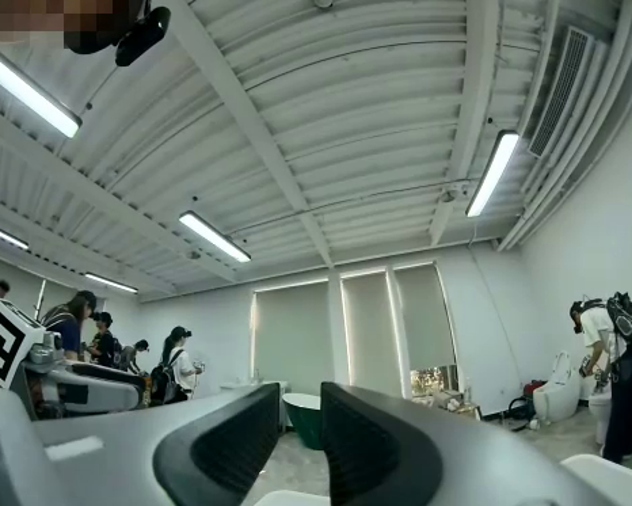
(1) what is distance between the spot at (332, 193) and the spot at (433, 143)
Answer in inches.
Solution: 47.5 in
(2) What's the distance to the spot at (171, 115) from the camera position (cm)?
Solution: 134.1 cm
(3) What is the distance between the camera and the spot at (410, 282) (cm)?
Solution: 332.7 cm
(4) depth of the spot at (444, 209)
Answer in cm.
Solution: 250.6 cm
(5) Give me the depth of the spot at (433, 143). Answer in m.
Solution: 1.856 m
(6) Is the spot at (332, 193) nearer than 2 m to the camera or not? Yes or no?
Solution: No
